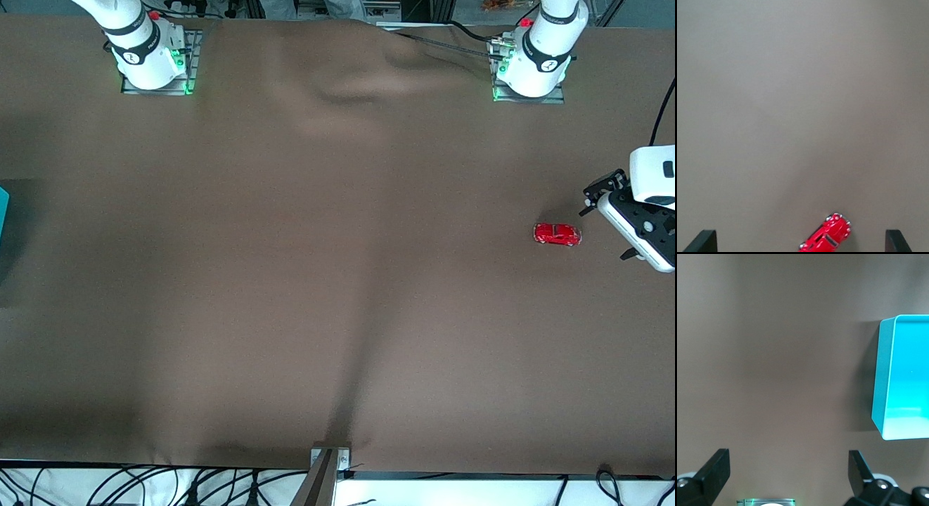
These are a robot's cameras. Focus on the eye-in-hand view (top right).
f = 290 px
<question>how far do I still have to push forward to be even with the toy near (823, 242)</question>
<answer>Estimated 317 mm.</answer>
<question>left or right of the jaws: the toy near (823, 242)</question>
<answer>Right, as far as I can tell.</answer>
